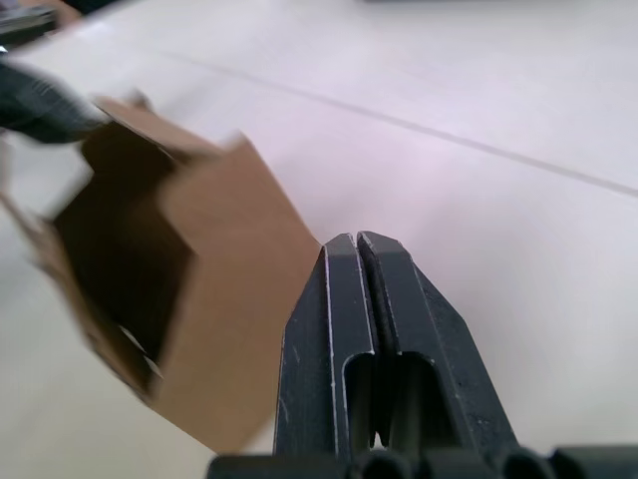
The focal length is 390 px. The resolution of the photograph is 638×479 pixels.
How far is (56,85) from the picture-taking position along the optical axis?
0.19 metres

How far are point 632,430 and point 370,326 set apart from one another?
132mm

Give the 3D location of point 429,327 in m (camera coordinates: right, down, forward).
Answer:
(0.018, 0.015, 0.063)

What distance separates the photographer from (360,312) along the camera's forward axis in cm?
6.5

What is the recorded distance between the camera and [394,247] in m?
0.08

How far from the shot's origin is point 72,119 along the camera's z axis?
178mm

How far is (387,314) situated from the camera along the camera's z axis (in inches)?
2.55

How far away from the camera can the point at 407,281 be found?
0.07 m

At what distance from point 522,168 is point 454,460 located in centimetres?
22.2

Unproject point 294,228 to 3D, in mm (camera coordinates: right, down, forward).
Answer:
(-7, -2, 119)

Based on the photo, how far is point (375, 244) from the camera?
0.266 feet

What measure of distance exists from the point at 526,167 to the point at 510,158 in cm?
1.3

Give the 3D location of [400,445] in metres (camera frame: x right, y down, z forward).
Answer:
(0.014, 0.035, 0.064)

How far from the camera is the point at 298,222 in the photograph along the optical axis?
120 mm

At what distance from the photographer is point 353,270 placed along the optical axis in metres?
0.07

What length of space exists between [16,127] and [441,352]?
210 mm
